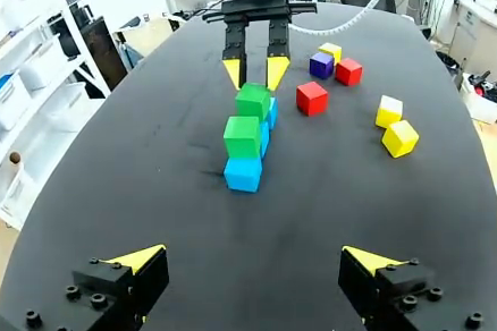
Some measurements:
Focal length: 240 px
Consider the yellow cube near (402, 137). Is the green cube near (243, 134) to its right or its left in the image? left
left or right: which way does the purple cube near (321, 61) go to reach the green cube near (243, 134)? left
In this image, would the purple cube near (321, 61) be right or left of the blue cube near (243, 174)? right
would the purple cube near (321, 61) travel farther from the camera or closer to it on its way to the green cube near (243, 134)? closer
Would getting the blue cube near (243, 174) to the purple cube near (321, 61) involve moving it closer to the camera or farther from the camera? farther
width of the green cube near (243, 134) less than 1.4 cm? No.
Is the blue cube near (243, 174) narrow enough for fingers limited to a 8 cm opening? Yes.
